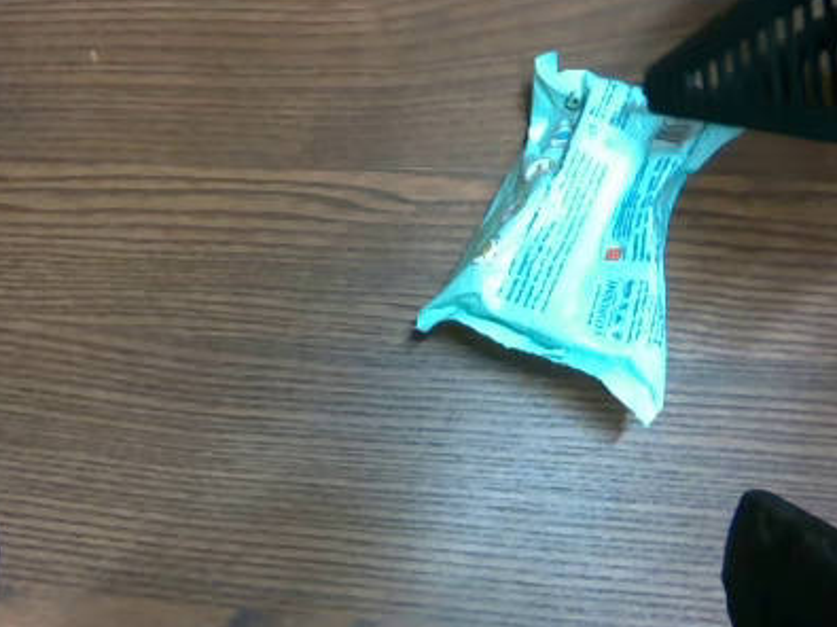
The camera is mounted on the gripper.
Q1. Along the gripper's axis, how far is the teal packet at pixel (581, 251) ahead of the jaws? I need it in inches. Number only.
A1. 5.3

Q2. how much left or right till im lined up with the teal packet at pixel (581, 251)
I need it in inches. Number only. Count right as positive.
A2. 3.0

